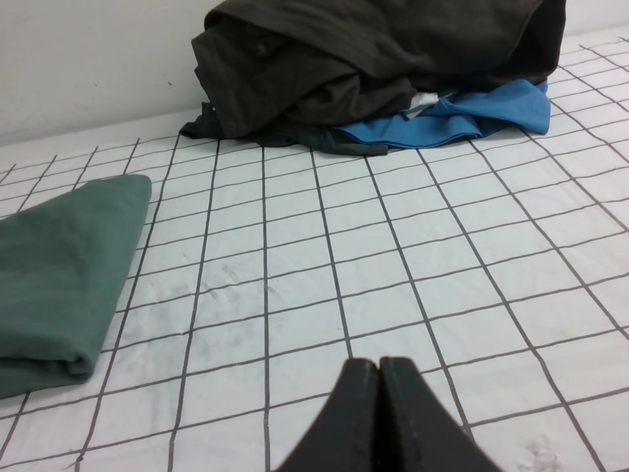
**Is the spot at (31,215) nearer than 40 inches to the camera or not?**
Yes

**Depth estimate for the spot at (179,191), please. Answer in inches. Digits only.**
22

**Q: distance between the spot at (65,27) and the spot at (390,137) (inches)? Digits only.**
16

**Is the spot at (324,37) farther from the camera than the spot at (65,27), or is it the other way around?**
spot at (65,27)

